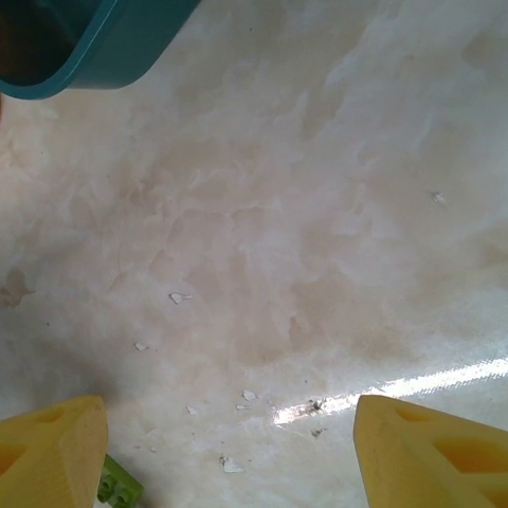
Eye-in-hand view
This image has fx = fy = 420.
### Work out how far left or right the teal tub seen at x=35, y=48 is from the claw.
0.105 m to the left

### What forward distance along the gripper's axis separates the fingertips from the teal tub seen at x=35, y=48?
Approx. 0.185 m

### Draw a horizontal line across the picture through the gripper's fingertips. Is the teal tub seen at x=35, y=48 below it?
No

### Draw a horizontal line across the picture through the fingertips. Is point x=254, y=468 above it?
No

